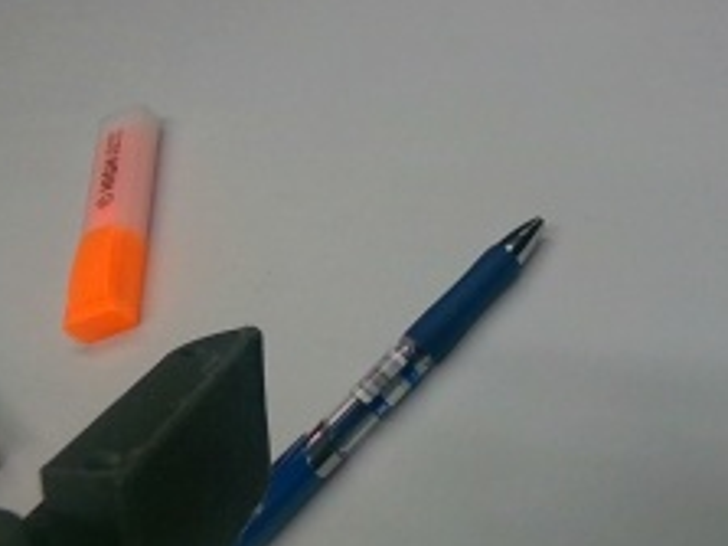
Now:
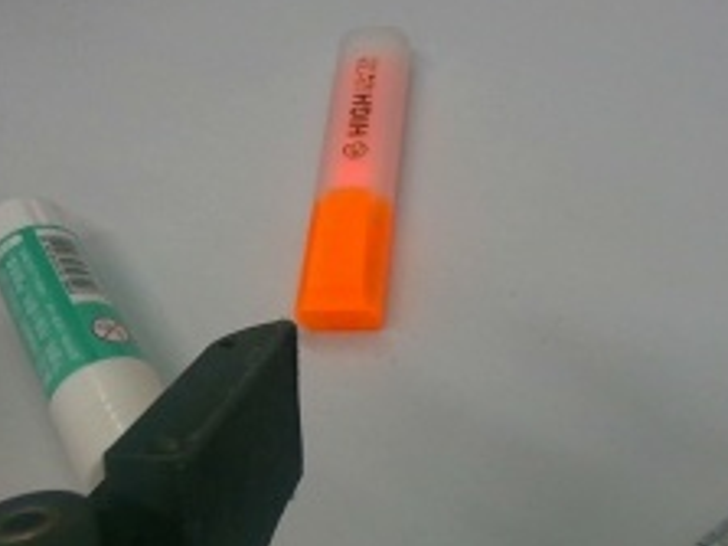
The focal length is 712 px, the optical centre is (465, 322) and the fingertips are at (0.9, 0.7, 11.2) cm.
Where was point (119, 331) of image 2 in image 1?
out of view
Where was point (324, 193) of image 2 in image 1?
[83, 237]
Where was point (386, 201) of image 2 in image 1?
[133, 231]
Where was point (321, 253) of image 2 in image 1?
[79, 281]
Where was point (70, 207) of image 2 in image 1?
out of view
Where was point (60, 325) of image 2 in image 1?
out of view
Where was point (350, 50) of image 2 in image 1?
[104, 131]
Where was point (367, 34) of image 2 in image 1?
[116, 115]
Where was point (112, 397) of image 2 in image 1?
out of view
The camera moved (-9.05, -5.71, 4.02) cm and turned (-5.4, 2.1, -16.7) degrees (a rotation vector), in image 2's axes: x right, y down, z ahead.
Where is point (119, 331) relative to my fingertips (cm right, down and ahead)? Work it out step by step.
Same point in image 1: out of view, so can't triangulate
Depth by eye ~ 18.3 cm
Right of the camera = (x - centre x) * depth / focal length = (119 - 465) * 18.3 / 712 = -8.9 cm
Down from the camera = (y - centre y) * depth / focal length = (331 - 322) * 18.3 / 712 = 0.2 cm
From the fingertips = (right, down, depth) - fingertips = (-8.9, 0.2, 18.3) - (0.9, 0.7, 11.2) = (-9.8, -0.5, 7.1) cm
Between the fingers? no
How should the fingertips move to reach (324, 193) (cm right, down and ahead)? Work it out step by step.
Same point in image 1: (83, 237)
Lens distortion: small
Corrected for the turn = (83, 237) rotated by (5.4, -2.1, 16.7) degrees = (92, 51)
Shift in x = 92 - 324 = -232 px
Pixels from centre = 92 - 465 = -373 px
Depth = (focal length * move right - pixels from centre * move ahead) / shift = (712 * (-9.05) - (-373) * 4.02) / (-232) = (-6443.6 - (-1499.46)) / (-232) = -4944.14 / (-232) = 21.3 cm
Right of the camera = (x - centre x) * depth / focal length = (324 - 465) * 21.3 / 712 = -4.2 cm
Down from the camera = (y - centre y) * depth / focal length = (193 - 322) * 21.3 / 712 = -3.9 cm
From the fingertips = (right, down, depth) - fingertips = (-4.2, -3.9, 21.3) - (0.9, 0.7, 11.2) = (-5.1, -4.6, 10.1) cm
Between the fingers? no
